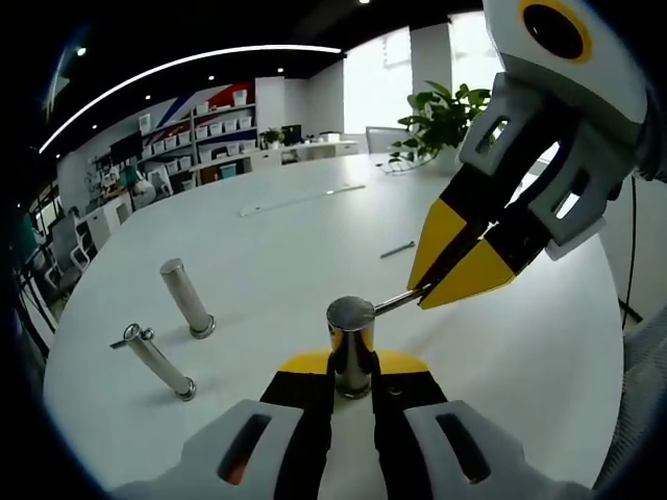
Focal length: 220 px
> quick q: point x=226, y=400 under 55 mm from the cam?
nope
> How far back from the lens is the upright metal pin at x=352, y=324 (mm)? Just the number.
84
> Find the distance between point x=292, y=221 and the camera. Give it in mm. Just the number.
340
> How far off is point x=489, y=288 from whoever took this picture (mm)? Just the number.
76
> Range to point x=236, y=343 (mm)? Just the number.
143
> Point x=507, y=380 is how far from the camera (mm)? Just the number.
103
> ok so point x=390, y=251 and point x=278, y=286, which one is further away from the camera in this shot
point x=390, y=251
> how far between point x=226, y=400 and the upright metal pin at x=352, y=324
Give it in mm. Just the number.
103
